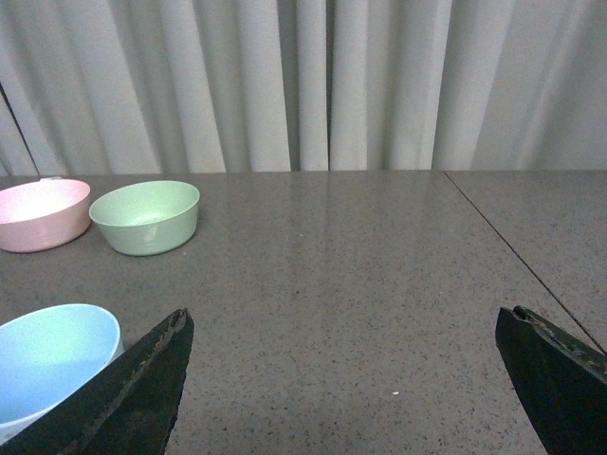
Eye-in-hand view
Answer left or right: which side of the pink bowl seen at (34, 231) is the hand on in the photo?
right
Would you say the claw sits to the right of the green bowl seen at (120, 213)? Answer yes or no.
yes
